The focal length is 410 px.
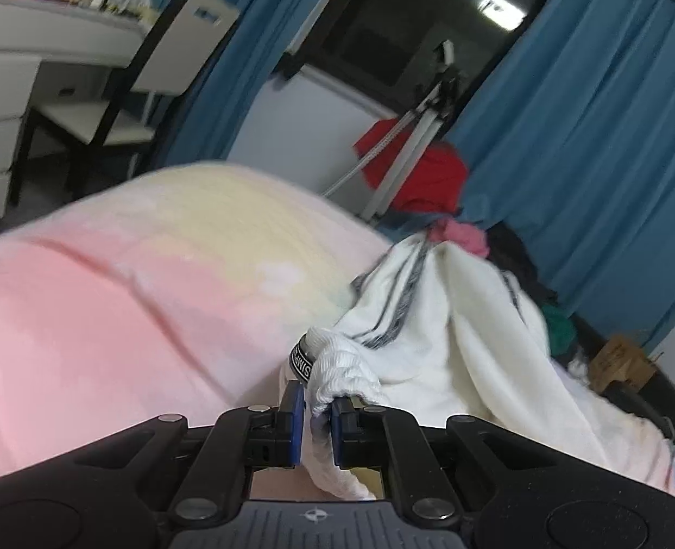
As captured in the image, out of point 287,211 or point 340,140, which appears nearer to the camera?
point 287,211

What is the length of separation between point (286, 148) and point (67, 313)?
5.536 ft

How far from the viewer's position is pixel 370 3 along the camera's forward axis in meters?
1.606

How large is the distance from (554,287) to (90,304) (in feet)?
6.314

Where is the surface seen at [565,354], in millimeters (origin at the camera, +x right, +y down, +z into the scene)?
(816, 272, 1276)

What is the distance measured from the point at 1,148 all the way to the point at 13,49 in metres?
0.294

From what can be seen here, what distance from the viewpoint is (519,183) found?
1641 millimetres

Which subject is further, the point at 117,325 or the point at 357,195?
the point at 357,195

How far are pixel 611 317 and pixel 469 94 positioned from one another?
1.306 metres

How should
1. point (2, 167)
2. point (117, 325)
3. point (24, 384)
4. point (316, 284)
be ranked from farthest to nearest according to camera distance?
point (2, 167), point (316, 284), point (117, 325), point (24, 384)

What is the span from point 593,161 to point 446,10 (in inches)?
37.49

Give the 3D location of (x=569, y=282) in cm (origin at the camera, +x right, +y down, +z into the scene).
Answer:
(111.3, 2.6, 173.9)

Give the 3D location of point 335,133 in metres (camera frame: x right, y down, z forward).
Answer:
(-0.006, -0.627, 1.758)

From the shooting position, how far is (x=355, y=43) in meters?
1.686

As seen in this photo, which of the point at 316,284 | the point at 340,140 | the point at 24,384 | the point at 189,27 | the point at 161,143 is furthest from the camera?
the point at 340,140

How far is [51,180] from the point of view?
58.16 inches

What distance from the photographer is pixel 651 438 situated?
29.76 inches

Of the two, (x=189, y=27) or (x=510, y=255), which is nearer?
(x=189, y=27)

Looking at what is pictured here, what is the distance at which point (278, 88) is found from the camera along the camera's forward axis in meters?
1.724

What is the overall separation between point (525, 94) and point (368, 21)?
0.779 m

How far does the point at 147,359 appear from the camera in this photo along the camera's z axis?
0.250m

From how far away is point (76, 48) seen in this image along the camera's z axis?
2.959 feet

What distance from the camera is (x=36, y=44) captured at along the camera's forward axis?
0.742 meters
